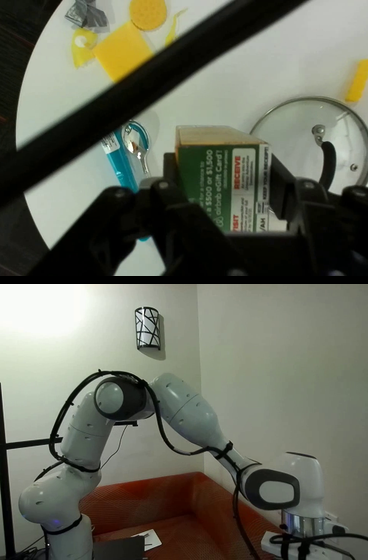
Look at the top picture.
Question: Is the gap between the camera and the spoon at [138, 150] smaller than 34 inches? Yes or no?
Answer: Yes.

Question: Which one is closer up, pixel [136, 156] or pixel [0, 23]?
Answer: pixel [136, 156]

Question: How far from the spoon at [138, 150] is pixel [112, 183] (inches)? Number only.
Answer: 2.7

Question: how far away is pixel [72, 191] from pixel [136, 156]
[inches] Number only.
Answer: 4.5

Question: camera to pixel [267, 138] distance pls
[inches] Number only.
Answer: 15.2

Question: Based on this photo, what's the distance between pixel [313, 62] and pixel [0, 23] (inches)? Number only.
Answer: 44.8

Question: Need depth of pixel [274, 69] from the camera. [inches] Number only.
Answer: 14.7

